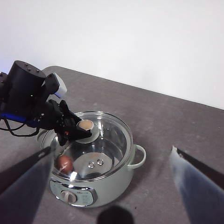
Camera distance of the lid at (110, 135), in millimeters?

~624 millimeters

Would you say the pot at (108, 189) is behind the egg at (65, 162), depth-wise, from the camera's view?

nope

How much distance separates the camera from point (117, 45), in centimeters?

~91.6 centimeters

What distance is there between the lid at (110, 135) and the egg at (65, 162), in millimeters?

~149 millimeters

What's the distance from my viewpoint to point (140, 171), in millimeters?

~632 millimeters

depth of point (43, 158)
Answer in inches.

~4.2 inches

